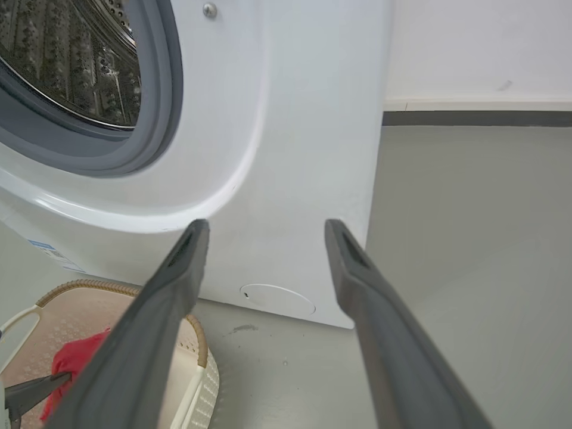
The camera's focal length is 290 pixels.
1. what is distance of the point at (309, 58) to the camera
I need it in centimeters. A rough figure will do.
16
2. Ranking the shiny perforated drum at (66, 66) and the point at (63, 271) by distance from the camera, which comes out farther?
point at (63, 271)
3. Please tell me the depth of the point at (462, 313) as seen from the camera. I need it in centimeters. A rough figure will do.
49
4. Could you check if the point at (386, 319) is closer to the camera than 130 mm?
Yes
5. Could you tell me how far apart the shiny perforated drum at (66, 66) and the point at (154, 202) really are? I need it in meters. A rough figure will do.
0.37
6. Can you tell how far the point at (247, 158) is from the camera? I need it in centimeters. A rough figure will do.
24
